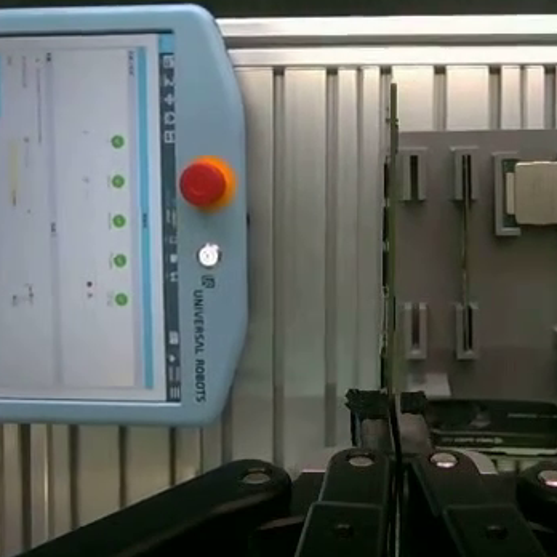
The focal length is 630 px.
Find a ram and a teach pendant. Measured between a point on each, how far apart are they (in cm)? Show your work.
Ram: at (500, 424), depth ≈ 39.5 cm
Teach pendant: at (84, 207), depth ≈ 44.8 cm
Offset in the image plane ≈ 31.6 cm
Depth offset = 44.8 − 39.5 = 5.3 cm
Straight-line distance = √(offset in the image plane² + depth offset²) = √(31.6² + 5.3²) = 32.0 cm
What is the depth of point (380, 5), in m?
1.290
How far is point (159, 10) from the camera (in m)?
0.432
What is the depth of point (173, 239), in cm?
44.3
